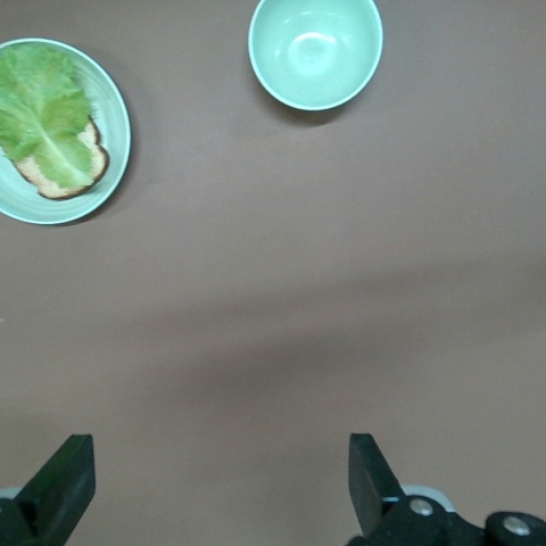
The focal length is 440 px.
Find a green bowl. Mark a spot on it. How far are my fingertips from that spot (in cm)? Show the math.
Where the fingertips would meet: pixel (222, 444), depth ≈ 16.4 cm
Green bowl: pixel (313, 48), depth ≈ 48.1 cm
Forward = object depth - fingertip depth = 48.1 - 16.4 = 31.7 cm
Right of the fingertips ≈ 7.9 cm
Down from the fingertips ≈ -31.5 cm
Straight-line distance = sqrt(forward^2 + right^2 + down^2) = sqrt(31.7^2 + 7.9^2 + (-31.5)^2) = 45.4 cm
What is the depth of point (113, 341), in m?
0.549
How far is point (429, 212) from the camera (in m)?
0.520
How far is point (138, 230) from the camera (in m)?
0.526
